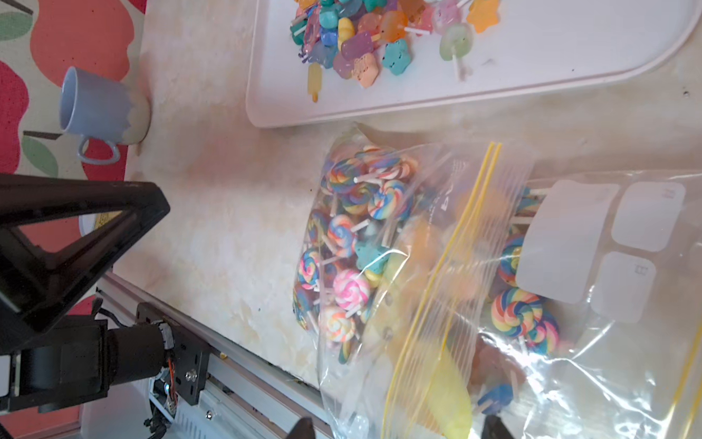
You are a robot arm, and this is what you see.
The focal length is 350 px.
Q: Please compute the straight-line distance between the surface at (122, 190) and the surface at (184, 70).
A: 417mm
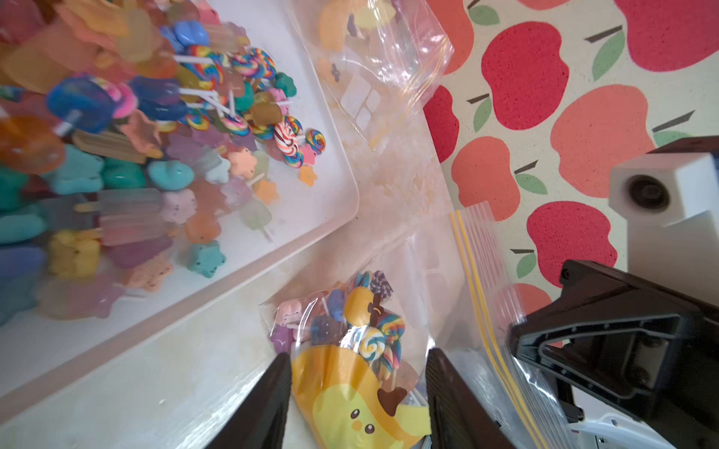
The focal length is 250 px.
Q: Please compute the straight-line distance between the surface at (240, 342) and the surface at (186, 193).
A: 107mm
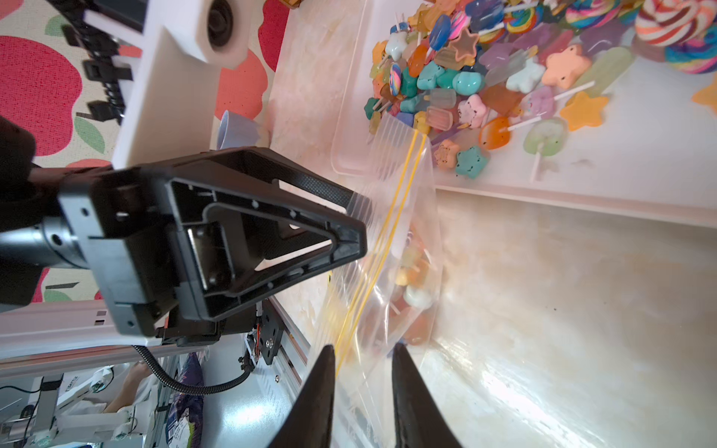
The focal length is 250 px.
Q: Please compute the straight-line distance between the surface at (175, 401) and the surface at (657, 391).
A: 885mm
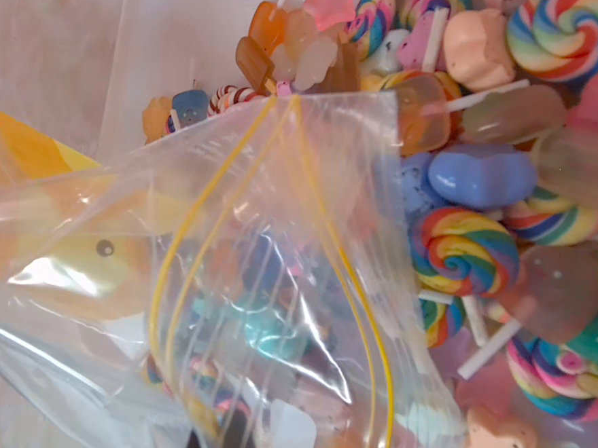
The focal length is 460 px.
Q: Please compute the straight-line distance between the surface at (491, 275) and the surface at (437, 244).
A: 14mm
